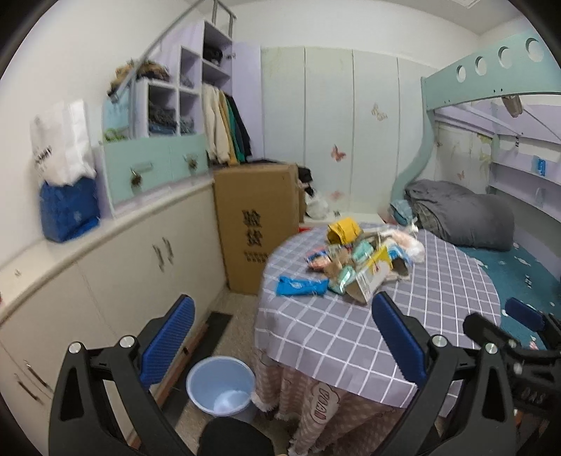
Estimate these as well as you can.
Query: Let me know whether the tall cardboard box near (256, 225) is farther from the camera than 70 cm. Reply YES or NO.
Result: YES
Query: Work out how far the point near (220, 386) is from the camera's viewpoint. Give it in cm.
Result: 71.8 cm
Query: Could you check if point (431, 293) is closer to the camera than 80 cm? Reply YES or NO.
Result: YES
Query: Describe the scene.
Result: A narrow, cluttered room has white cabinets and open shelves along the left and a surface with a checked cover on the right, piled with colourful items. A brown box stands at the back near tall white doors, and a pale blue basin sits on the floor. Black gripper parts show at the bottom and right edges.
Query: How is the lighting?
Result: The room is brightly and fairly evenly lit, with the upper walls looking very pale.
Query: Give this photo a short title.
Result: Cluttered room with a checked cover
